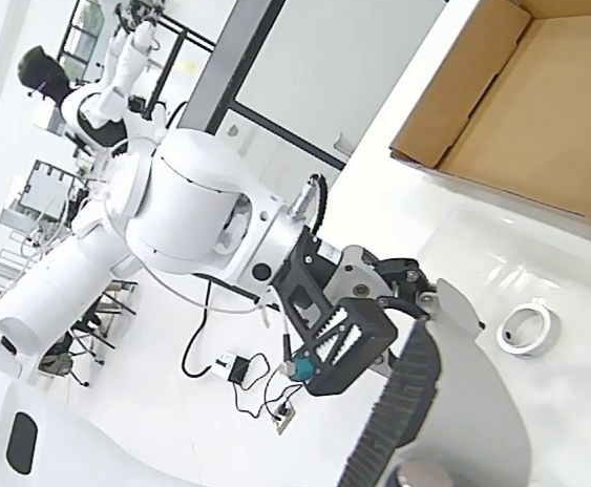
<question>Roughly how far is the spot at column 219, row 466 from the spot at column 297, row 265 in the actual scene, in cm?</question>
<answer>Looks like 208.1 centimetres.</answer>
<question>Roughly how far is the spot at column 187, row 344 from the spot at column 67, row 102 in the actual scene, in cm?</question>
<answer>Looks like 169.9 centimetres.</answer>
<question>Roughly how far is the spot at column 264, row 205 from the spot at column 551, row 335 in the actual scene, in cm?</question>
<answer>Looks like 28.0 centimetres.</answer>
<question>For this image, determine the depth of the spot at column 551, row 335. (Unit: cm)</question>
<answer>Roughly 48.4 centimetres.</answer>
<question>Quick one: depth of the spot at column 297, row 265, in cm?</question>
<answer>About 39.0 centimetres.</answer>
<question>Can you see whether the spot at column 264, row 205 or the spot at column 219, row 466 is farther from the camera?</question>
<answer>The spot at column 219, row 466.</answer>
